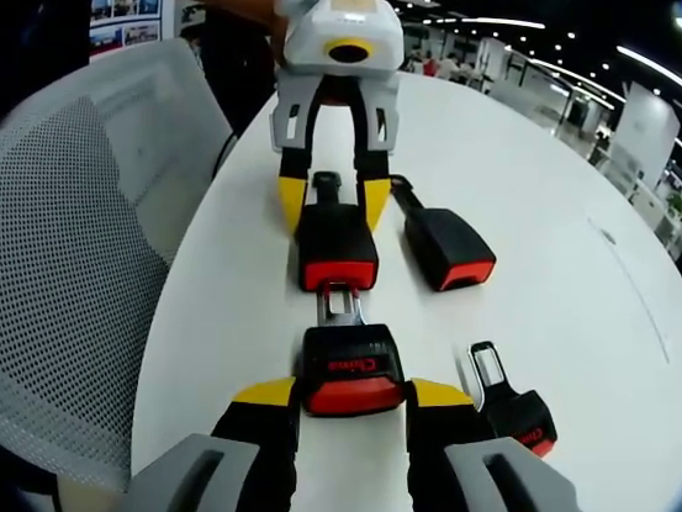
Now determine: the spot at (189, 190) or the spot at (184, 357), which is farther from the camera? The spot at (189, 190)
Depth estimate for the spot at (512, 173), please. Round it. 36 cm
The spot at (451, 147) and the spot at (395, 399): distance? Round it. 42 cm
